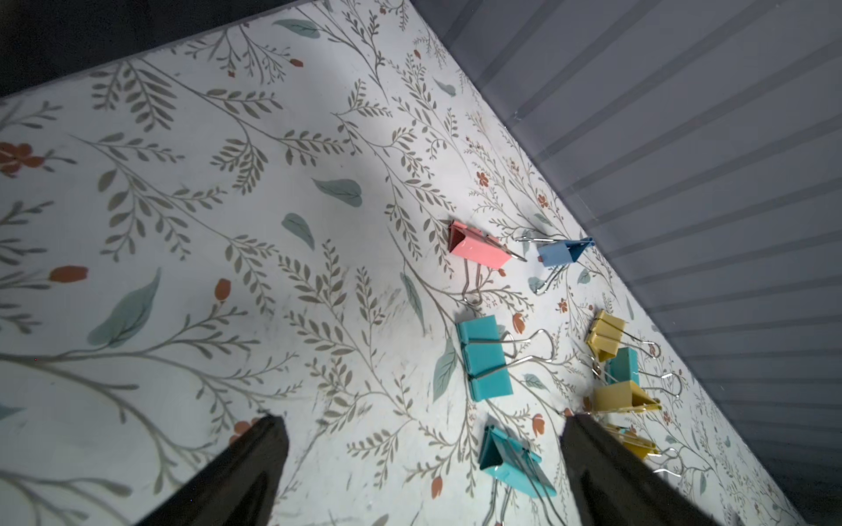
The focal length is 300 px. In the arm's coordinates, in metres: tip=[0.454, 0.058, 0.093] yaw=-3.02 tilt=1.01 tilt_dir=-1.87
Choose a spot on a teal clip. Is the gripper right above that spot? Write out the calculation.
Teal clip: at (510, 463)
Going straight down, the gripper lands at: (340, 419)
Error right in the image ≈ 0.105 m
Error up in the image ≈ -0.025 m
Image right, in the arm's axes = (cos(yaw), sin(yaw)) = (cos(-3.02), sin(-3.02)) = (-0.993, -0.121)
Image up, in the arm's axes = (-sin(yaw), cos(yaw)) = (0.121, -0.993)
Move = error right · image right + error up · image up = 0.105 · (-0.993, -0.121) + (-0.025) · (0.121, -0.993) = (-0.107, 0.012) m
Target = tip + move = (0.454, 0.058) + (-0.107, 0.012) = (0.347, 0.070) m
Distance to move = √((-0.107)² + 0.012²) = 0.108 m
Lined up (within 0.02 m)? 0.108 ≥ 0.02, so no
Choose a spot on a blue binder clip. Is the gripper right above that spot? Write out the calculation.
Blue binder clip: at (480, 340)
Going straight down, the gripper lands at: (340, 419)
Error right in the image ≈ 0.090 m
Error up in the image ≈ 0.043 m
Image right, in the arm's axes = (cos(yaw), sin(yaw)) = (cos(-3.02), sin(-3.02)) = (-0.993, -0.121)
Image up, in the arm's axes = (-sin(yaw), cos(yaw)) = (0.121, -0.993)
Move = error right · image right + error up · image up = 0.090 · (-0.993, -0.121) + 0.043 · (0.121, -0.993) = (-0.084, -0.054) m
Target = tip + move = (0.454, 0.058) + (-0.084, -0.054) = (0.370, 0.004) m
Distance to move = √((-0.084)² + (-0.054)²) = 0.100 m
Lined up (within 0.02 m)? 0.100 ≥ 0.02, so no
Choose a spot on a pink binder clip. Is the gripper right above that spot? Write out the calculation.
Pink binder clip: at (472, 243)
Going straight down, the gripper lands at: (340, 419)
Error right in the image ≈ 0.082 m
Error up in the image ≈ 0.109 m
Image right, in the arm's axes = (cos(yaw), sin(yaw)) = (cos(-3.02), sin(-3.02)) = (-0.993, -0.121)
Image up, in the arm's axes = (-sin(yaw), cos(yaw)) = (0.121, -0.993)
Move = error right · image right + error up · image up = 0.082 · (-0.993, -0.121) + 0.109 · (0.121, -0.993) = (-0.068, -0.118) m
Target = tip + move = (0.454, 0.058) + (-0.068, -0.118) = (0.386, -0.060) m
Distance to move = √((-0.068)² + (-0.118)²) = 0.136 m
Lined up (within 0.02 m)? 0.136 ≥ 0.02, so no
